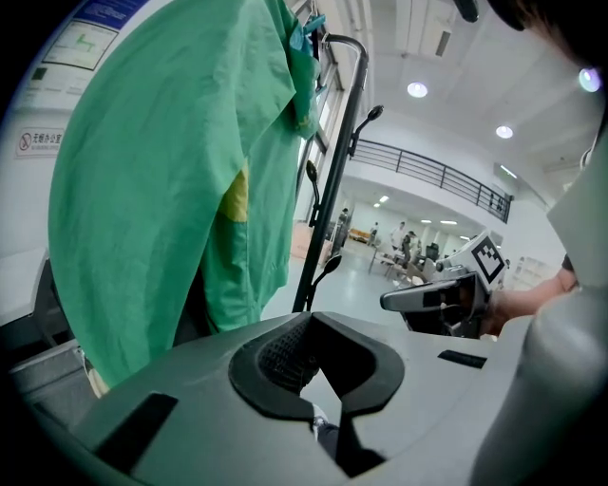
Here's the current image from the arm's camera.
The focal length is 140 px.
1. From this vantage point, how far off is pixel (413, 193) (metres)?
3.72
2. Say the depth of pixel (301, 364). Use metres.
0.09
3. In three-dimensional space, how far apart are pixel (367, 232) and pixel (413, 193) (metres)?
1.94
4. Compute the depth of pixel (218, 272) in camera coordinates. Use metres.
0.15
5. Depth order question: does pixel (318, 149) come after pixel (426, 194) going away from the camera?
no
6. What is the true 3D distance from pixel (294, 120) to pixel (301, 364) (metres)?
0.39
